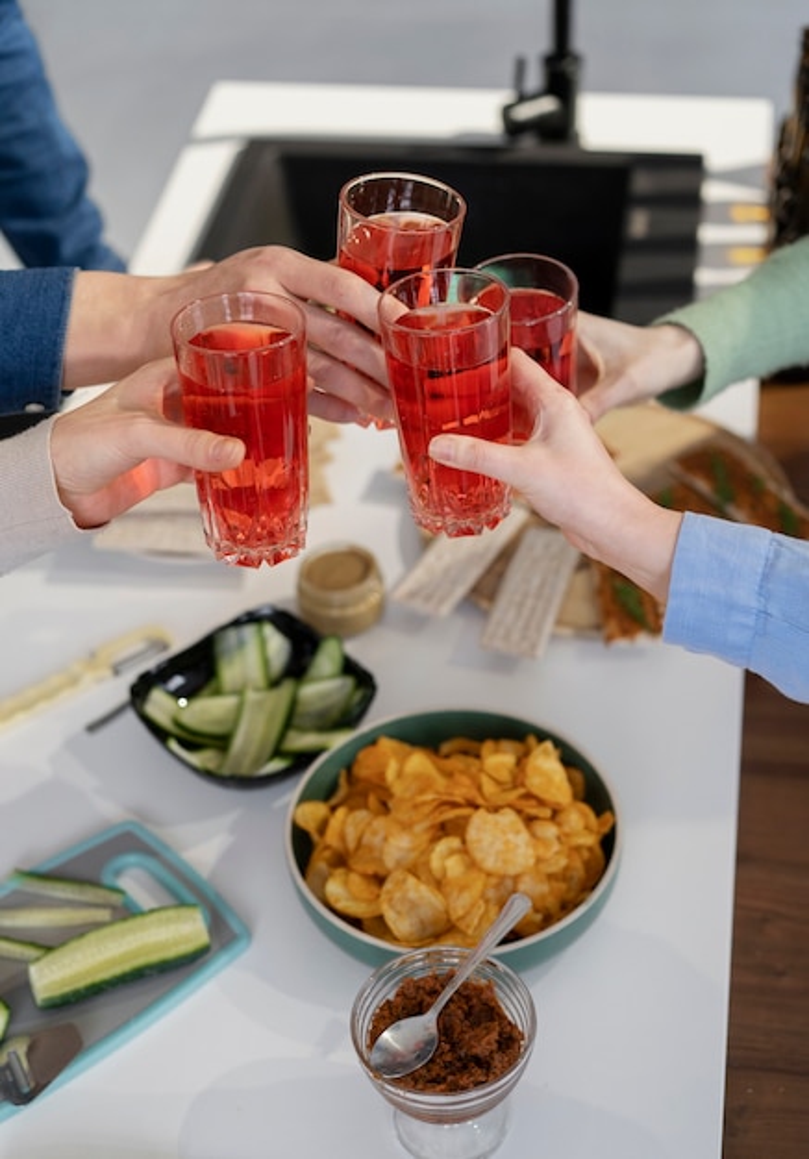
How far back from the lens is the bowl of potato chips located at x=450, y=835 in m? Tell me briefly.
Its depth is about 1.31 m.
Which one's nearer, the sliced cucumber on tray located at x=261, y=702 or the metal spoon located at x=424, y=1026? Tell me briefly.
Pretty sure it's the metal spoon.
Could you tell me how far apart the metal spoon located at x=424, y=1026 and the bowl of potato chips located at x=450, y=835 really are in m? Tell me briefly.
Estimated: 0.15 m.
Check whether the teal ceramic bowl located at x=430, y=739 lies at a greater depth than the glass of red drink located at x=254, y=411.
yes
How far is the spot at x=645, y=628 beyond the cucumber slice located at x=119, y=954 as seen from the camera in m? Tell me briefly.
Around 0.22 m, I think.
distance camera the spot at x=643, y=471
Measure in m. Tell me briefly.
It's about 1.66 m away.
How far does the camera sit from the spot at x=711, y=869 in m? Tell me briefly.
It's 1.35 m away.
